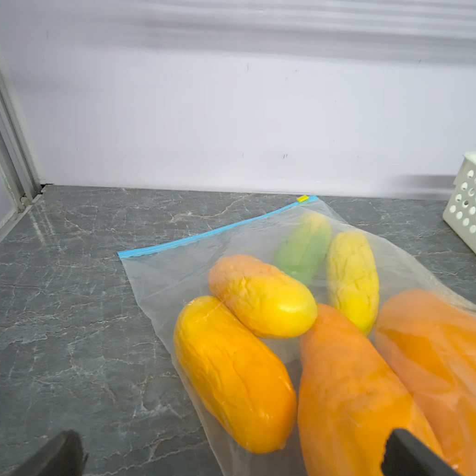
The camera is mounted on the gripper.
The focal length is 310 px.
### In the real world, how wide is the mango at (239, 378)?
5.8 centimeters

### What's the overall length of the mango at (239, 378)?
10.9 centimeters

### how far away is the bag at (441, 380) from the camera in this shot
17.4 centimeters

